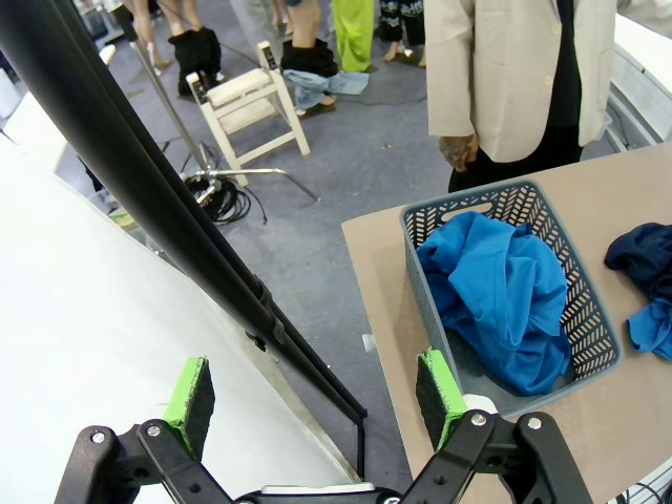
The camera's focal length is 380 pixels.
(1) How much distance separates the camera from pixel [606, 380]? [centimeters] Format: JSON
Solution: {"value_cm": 45.4}
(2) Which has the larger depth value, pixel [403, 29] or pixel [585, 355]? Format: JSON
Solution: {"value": "pixel [403, 29]"}
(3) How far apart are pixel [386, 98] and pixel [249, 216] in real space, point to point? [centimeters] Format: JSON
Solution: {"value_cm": 108.2}
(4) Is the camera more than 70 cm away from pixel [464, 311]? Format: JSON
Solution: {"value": false}
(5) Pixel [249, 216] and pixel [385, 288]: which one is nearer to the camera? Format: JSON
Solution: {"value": "pixel [385, 288]"}
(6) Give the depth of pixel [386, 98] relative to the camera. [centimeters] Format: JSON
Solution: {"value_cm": 210.2}
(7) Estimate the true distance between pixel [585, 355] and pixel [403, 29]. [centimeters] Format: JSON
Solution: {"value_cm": 245.4}
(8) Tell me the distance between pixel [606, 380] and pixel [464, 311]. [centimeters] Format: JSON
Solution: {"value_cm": 26.7}
